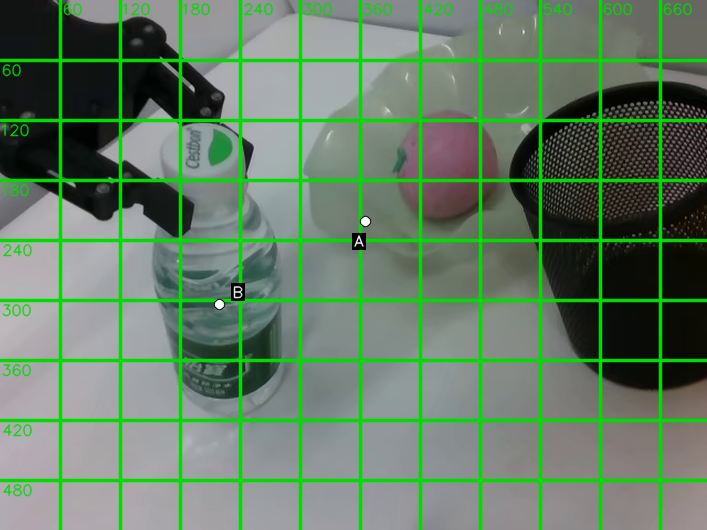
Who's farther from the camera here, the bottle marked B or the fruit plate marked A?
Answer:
the fruit plate
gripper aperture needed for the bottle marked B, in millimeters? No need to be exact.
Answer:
57mm
